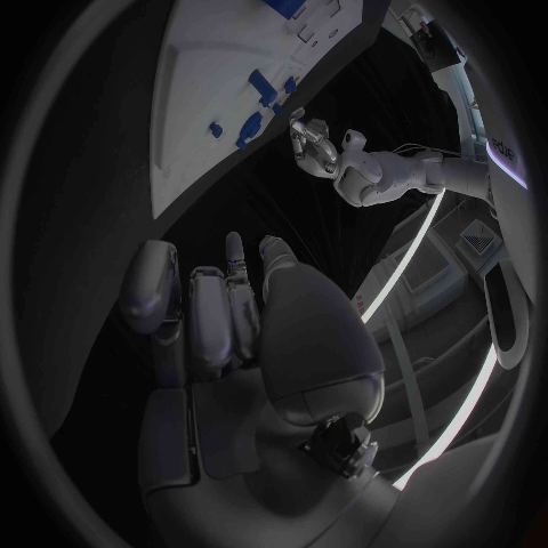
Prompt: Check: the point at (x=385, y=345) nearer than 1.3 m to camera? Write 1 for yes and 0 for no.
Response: 0

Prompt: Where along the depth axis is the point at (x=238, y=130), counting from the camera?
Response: ~25.9 cm

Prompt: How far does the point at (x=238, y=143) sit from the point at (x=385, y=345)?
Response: ~255.1 cm

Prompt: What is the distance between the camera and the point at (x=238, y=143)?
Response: ~30.5 cm

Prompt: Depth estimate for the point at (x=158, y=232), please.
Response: ~26.5 cm

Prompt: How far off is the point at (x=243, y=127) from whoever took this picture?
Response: ~26.5 cm

